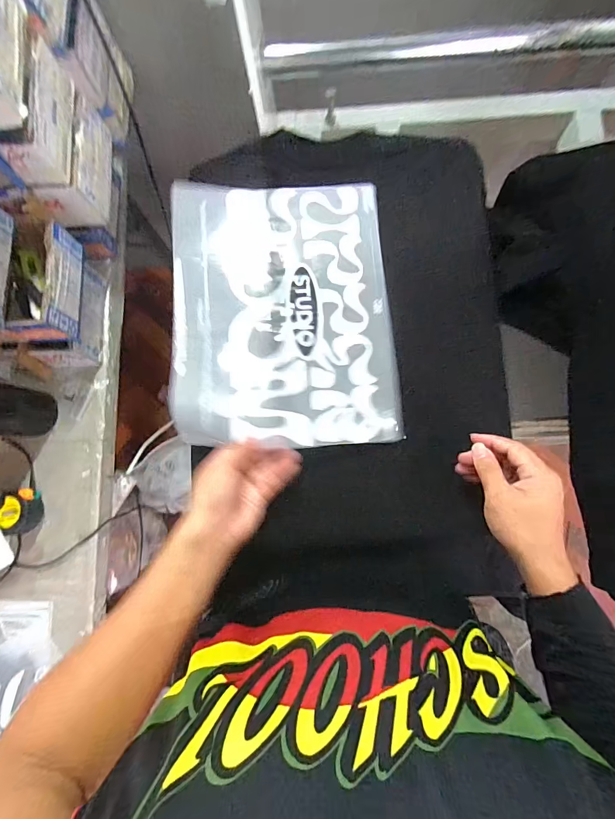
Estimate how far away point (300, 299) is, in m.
0.452
